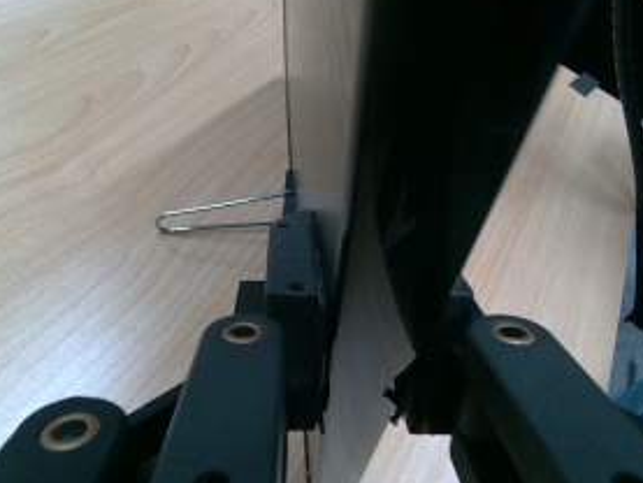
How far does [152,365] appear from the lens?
217 millimetres

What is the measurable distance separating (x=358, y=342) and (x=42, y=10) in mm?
358

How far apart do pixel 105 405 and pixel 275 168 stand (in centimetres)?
26.0

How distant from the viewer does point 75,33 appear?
1.063 feet

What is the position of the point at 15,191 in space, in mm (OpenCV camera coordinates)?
(-153, -25, 243)

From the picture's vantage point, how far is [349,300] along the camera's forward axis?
0.073 metres

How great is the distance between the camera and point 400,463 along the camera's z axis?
9.13 inches

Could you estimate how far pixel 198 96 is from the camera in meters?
0.329

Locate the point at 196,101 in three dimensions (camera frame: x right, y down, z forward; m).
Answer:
(-0.082, -0.092, 0.326)

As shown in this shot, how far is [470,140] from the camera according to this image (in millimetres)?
51

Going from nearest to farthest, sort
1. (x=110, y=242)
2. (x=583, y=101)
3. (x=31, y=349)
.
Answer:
(x=31, y=349)
(x=110, y=242)
(x=583, y=101)

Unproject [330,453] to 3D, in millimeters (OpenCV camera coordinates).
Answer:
(2, 47, 112)

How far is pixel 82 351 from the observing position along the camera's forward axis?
8.27 inches

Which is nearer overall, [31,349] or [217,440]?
[217,440]

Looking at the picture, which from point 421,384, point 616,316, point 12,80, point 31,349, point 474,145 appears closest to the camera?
point 474,145

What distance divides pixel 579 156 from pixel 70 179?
0.405 m

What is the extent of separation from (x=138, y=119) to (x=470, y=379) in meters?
0.277

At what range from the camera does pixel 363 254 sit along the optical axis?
0.215 ft

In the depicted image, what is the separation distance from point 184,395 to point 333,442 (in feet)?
0.172

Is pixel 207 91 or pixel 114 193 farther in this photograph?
pixel 207 91

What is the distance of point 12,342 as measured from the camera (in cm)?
20.2

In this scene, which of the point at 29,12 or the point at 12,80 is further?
the point at 29,12

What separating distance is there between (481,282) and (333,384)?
0.817 feet
